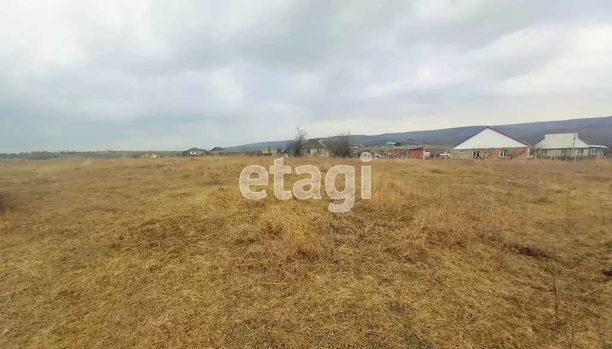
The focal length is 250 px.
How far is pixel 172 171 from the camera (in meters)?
11.4

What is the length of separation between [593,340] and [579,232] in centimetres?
336

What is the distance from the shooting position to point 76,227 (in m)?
4.60

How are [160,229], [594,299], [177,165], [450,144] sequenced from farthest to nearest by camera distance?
1. [450,144]
2. [177,165]
3. [160,229]
4. [594,299]

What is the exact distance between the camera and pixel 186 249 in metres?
3.71

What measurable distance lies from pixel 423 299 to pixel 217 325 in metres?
2.07

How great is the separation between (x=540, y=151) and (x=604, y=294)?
3898cm

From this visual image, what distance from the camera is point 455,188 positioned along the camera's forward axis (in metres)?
7.77

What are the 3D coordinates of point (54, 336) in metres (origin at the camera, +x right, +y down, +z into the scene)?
(-2.23, 1.43, 2.19)

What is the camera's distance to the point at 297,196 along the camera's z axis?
5.67 metres

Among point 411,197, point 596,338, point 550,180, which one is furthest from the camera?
point 550,180

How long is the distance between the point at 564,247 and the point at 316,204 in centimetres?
399

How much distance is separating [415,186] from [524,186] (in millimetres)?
3883

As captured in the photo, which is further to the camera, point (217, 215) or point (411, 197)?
point (411, 197)

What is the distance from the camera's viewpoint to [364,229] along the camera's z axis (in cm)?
411

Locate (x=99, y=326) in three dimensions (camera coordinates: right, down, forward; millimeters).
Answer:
(-1921, 1413, 2295)

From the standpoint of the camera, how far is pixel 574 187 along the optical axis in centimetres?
813

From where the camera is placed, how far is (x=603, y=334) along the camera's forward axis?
2.12 meters

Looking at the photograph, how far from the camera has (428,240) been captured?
3.80m

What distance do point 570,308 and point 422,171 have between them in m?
10.0

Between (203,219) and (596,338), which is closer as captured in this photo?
(596,338)

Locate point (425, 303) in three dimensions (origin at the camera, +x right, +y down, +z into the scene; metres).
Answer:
(1.22, 1.32, 2.52)

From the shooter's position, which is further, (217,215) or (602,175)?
(602,175)
